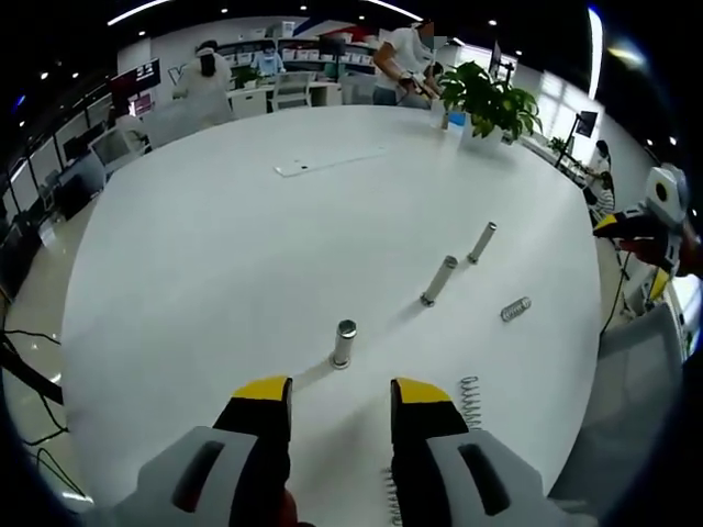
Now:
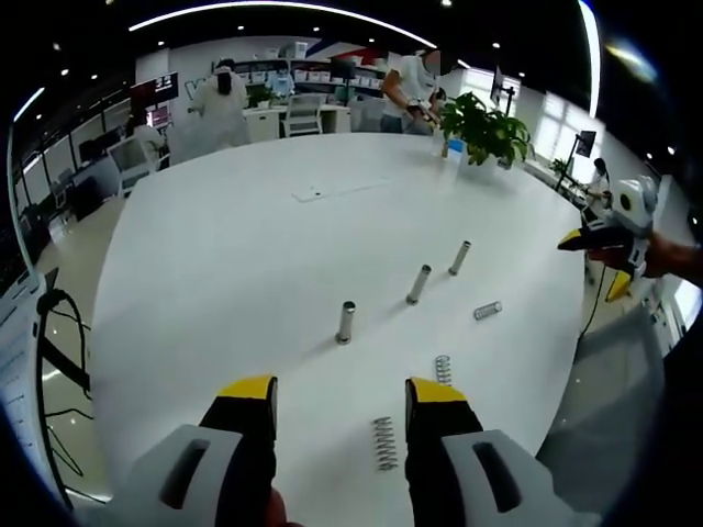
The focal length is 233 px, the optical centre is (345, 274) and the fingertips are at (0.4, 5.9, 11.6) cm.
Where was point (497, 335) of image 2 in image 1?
[526, 338]
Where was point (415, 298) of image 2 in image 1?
[432, 297]
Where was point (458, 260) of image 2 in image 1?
[480, 245]
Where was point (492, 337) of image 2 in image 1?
[522, 341]
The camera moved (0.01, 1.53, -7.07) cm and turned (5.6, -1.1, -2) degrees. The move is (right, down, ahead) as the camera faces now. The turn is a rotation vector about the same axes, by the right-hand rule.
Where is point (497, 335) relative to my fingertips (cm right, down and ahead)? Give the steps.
Match in image 1: (526, 338)
Lens distortion: too large to triangulate
Depth ≈ 25.5 cm
Right of the camera ≈ 20.1 cm
Down from the camera ≈ 8.1 cm
From the fingertips = (right, down, depth) − fingertips = (20.1, 8.1, 25.5) − (0.4, 5.9, 11.6) = (19.7, 2.2, 13.9) cm
Between the fingers? no
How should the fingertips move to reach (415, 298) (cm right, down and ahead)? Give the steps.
Match in image 1: (432, 297)
Lens distortion: small
Corrected for the turn = (432, 297) rotated by (-5.6, 1.1, 2) degrees = (437, 324)
Parallax in y = 324 − 298 = 26 px
Pixels from centre = 324 − 274 = 50 px
Depth = (focal length × move down − pixels from centre × move ahead) / parallax = (233 × 1.53 − 50 × (-7.07)) / 26 = (356.49 − (-353.5)) / 26 = 709.99 / 26 = 27.3 cm
Right of the camera ≈ 8.5 cm
Down from the camera ≈ 2.9 cm
From the fingertips = (right, down, depth) − fingertips = (8.5, 2.9, 27.3) − (0.4, 5.9, 11.6) = (8.1, -3.0, 15.7) cm
Between the fingers? no
